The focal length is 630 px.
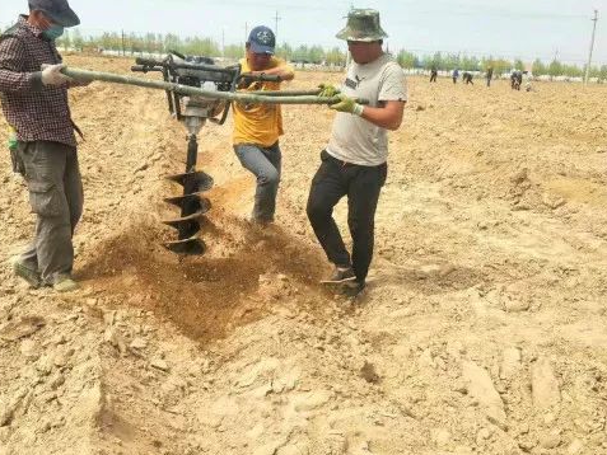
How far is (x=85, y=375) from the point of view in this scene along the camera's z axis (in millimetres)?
2930

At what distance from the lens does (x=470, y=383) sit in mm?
3453

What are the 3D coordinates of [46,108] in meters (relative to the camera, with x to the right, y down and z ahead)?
(-1.54, -0.71, 3.66)

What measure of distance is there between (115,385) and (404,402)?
4.82ft

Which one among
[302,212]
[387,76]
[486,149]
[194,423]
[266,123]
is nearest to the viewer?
[194,423]

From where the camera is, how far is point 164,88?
11.0 ft

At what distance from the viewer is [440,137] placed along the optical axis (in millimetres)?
10721

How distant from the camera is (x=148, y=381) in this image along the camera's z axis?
10.4 feet

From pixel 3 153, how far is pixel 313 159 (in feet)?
14.0

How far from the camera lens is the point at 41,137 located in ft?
12.0

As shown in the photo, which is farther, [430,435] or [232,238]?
[232,238]

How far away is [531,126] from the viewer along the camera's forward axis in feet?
39.9

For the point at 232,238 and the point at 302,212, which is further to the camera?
the point at 302,212

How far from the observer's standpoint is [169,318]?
12.6ft

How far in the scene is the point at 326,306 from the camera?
4.21m

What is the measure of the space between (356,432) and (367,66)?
2.25 m

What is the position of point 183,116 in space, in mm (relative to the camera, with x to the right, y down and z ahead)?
(-768, -716, 3973)

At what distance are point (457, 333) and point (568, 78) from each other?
220 feet

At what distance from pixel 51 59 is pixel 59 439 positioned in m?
2.29

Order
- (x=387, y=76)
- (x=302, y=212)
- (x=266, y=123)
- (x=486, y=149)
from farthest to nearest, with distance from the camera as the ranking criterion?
(x=486, y=149)
(x=302, y=212)
(x=266, y=123)
(x=387, y=76)

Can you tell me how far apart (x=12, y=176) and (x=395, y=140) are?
254 inches

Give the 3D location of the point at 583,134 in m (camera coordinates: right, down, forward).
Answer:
(4.89, -1.64, 11.25)

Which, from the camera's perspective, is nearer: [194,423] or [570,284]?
[194,423]
